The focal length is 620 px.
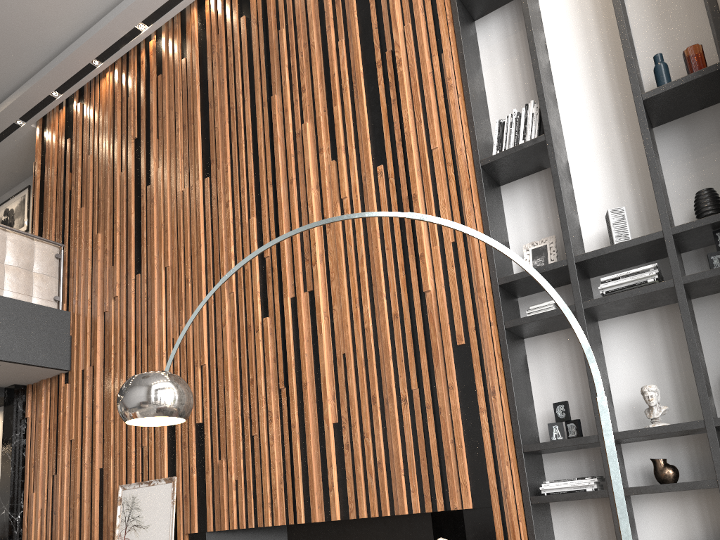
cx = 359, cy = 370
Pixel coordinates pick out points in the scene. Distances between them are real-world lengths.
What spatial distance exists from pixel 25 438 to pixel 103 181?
2.73 meters

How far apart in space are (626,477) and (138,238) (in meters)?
4.58

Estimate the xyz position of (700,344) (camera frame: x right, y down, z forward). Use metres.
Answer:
(1.85, -0.14, 3.35)

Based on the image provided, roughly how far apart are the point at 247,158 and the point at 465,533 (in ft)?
11.2

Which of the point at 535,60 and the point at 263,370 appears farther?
the point at 263,370

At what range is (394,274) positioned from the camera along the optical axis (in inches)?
159

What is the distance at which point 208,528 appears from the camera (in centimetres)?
463

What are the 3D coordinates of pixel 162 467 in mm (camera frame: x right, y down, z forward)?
(-1603, 794, 5002)

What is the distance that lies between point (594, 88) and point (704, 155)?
2.82ft

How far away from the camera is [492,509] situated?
345 cm

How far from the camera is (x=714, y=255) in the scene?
126 inches

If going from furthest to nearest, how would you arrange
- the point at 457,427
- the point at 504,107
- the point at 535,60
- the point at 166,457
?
the point at 166,457, the point at 504,107, the point at 535,60, the point at 457,427

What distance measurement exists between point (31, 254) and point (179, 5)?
274cm

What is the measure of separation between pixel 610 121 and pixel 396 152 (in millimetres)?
1365

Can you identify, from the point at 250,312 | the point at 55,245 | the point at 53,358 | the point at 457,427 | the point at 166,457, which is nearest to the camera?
the point at 457,427

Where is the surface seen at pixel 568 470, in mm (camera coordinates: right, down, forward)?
(1253, 604, 3698)

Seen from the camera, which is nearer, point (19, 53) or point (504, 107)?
point (504, 107)

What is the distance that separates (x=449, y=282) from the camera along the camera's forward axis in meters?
3.77

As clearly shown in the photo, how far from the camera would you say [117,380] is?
553cm

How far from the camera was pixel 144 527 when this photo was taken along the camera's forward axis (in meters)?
4.96

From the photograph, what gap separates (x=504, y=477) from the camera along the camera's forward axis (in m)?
3.40

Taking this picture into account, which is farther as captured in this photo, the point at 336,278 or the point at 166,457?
the point at 166,457

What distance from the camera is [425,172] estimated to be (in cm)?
397
